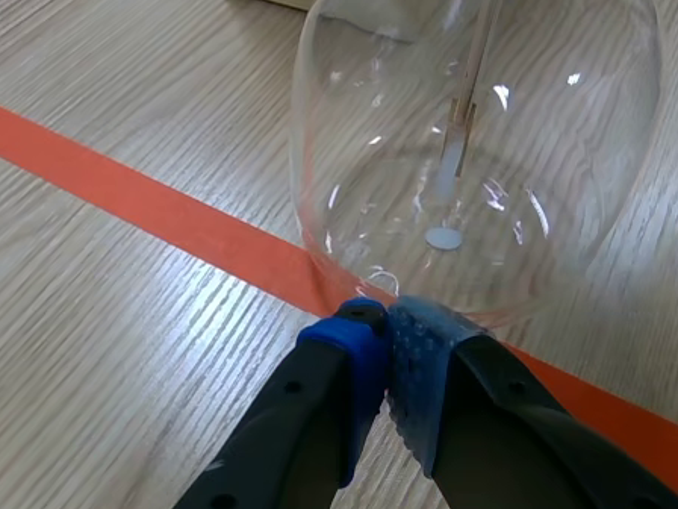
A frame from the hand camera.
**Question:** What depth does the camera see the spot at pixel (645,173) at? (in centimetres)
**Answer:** ~21.5 centimetres

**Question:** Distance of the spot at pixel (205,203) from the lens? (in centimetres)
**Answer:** ~20.9 centimetres

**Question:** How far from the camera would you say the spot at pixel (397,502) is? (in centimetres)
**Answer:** ~15.1 centimetres

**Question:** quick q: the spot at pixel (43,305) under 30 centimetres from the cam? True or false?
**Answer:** true

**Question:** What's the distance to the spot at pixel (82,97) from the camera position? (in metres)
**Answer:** ~0.241 metres

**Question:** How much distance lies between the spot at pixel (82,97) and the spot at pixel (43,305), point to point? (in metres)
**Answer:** ~0.095 metres

